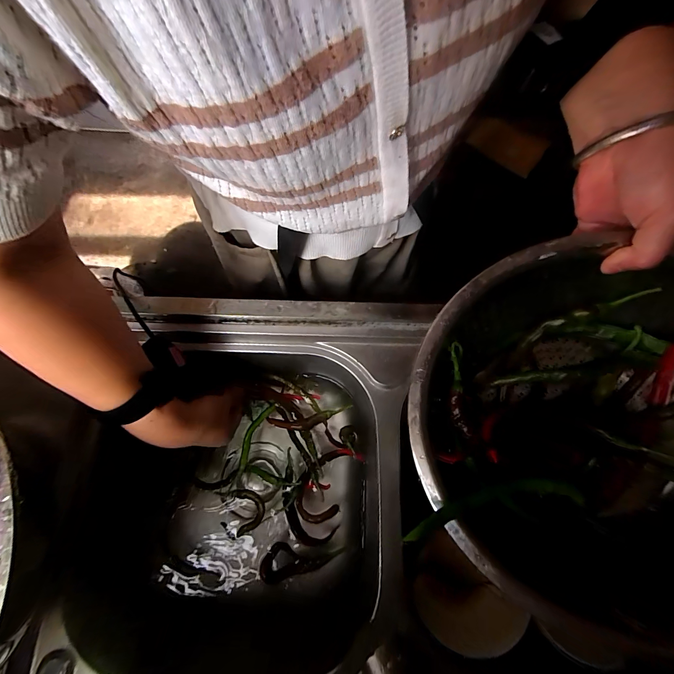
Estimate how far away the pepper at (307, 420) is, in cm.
48.6
